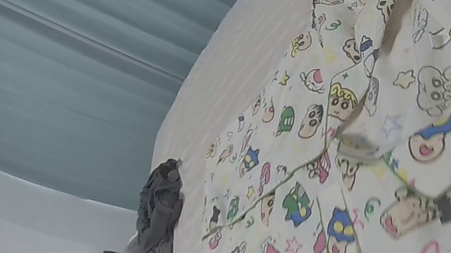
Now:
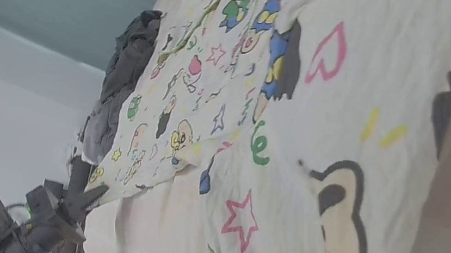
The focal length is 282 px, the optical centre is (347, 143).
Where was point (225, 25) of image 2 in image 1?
[291, 219]
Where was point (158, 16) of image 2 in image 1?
[174, 164]
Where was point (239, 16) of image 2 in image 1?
[302, 212]
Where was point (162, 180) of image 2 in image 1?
out of view
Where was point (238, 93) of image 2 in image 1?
out of view
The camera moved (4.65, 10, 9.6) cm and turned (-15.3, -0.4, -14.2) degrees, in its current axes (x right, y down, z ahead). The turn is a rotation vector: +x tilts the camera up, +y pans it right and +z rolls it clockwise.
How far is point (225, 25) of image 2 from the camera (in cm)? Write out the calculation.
In image 1: (291, 219)
Lens distortion: too large to triangulate
Depth by eye: about 24.9 cm
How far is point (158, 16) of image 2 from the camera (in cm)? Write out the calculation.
In image 1: (174, 164)
Lens distortion: too large to triangulate
Depth by eye: about 74.3 cm
